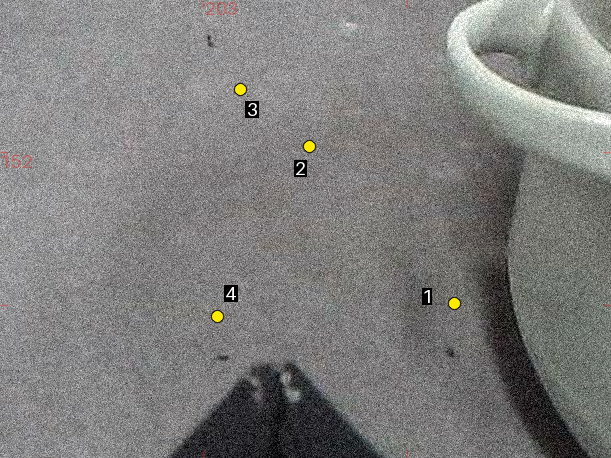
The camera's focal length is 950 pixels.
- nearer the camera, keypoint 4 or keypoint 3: keypoint 4
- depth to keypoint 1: 0.330 meters
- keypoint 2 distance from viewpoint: 0.417 meters
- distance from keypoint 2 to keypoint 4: 0.119 meters
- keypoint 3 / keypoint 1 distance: 0.181 meters
